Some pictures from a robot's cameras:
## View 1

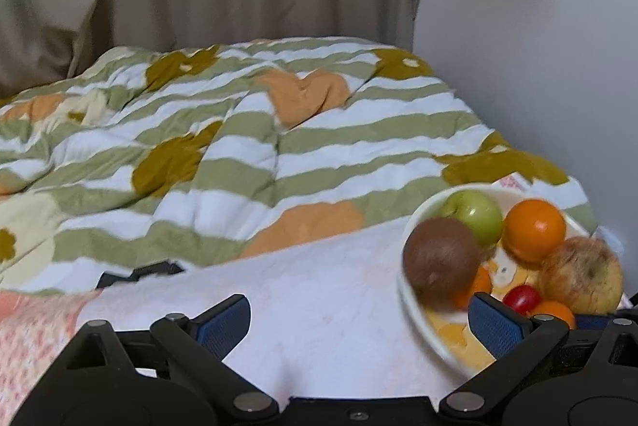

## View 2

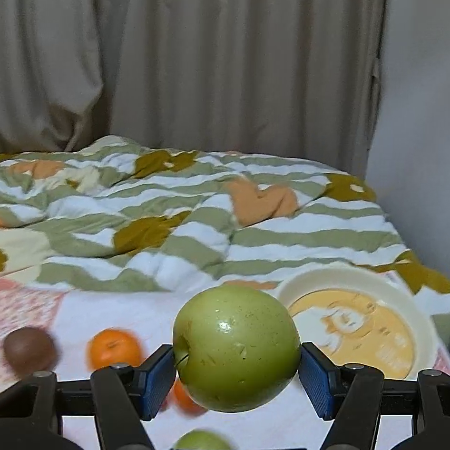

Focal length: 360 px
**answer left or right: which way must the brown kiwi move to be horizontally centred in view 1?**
left

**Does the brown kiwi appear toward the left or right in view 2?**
left

